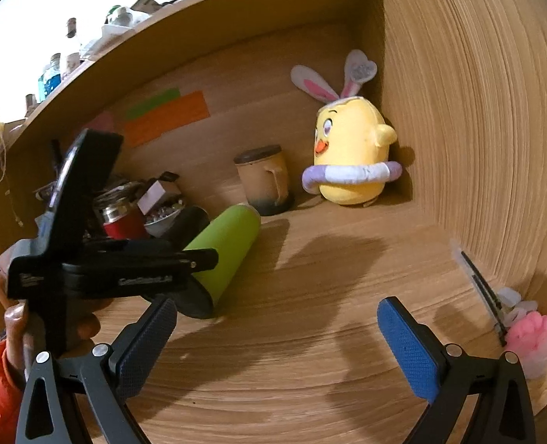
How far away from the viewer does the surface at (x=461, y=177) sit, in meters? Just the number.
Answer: 0.199
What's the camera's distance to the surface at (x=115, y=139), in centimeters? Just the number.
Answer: 11.8
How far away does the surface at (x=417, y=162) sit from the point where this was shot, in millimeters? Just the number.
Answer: 298
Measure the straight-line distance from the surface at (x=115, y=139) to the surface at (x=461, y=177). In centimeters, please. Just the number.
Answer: 30.9
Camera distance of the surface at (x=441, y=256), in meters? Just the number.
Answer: 0.215
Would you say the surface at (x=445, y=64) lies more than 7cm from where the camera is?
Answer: yes
